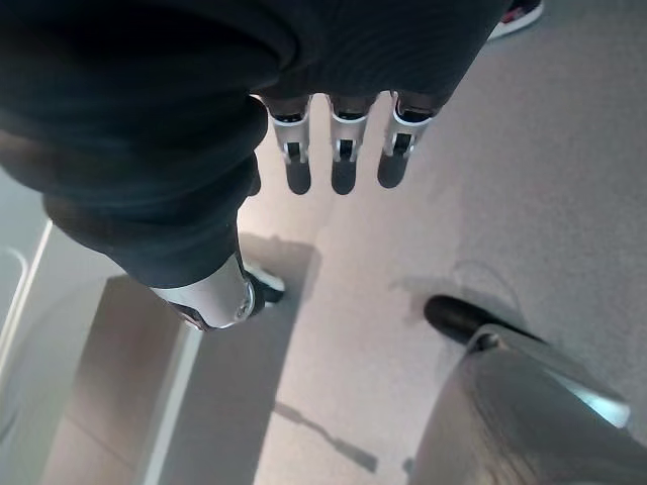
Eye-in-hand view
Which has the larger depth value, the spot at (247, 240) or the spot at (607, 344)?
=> The spot at (247, 240)
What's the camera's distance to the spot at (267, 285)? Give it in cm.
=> ~61.6cm
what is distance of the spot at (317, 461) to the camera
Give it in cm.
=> ~57.5cm
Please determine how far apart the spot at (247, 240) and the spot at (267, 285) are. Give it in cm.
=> ~15.7cm
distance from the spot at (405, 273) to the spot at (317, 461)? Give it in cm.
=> ~37.3cm
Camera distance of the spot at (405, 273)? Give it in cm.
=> ~58.0cm
